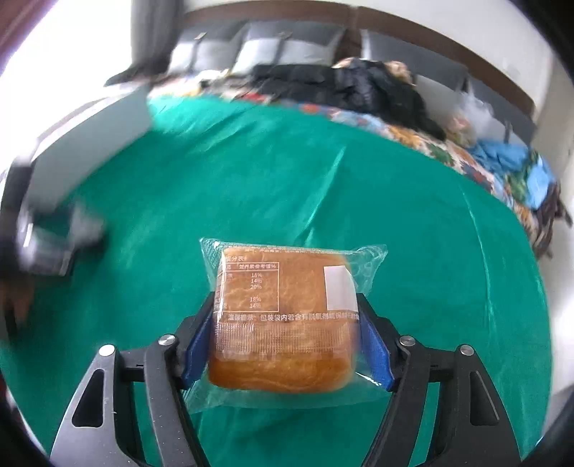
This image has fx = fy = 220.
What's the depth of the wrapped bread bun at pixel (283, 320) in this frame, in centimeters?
9
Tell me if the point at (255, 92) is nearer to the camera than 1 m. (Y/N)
Y
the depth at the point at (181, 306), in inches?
6
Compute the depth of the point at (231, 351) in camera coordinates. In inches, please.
3
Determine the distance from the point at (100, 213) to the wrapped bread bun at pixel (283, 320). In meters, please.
0.28
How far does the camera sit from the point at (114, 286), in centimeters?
16
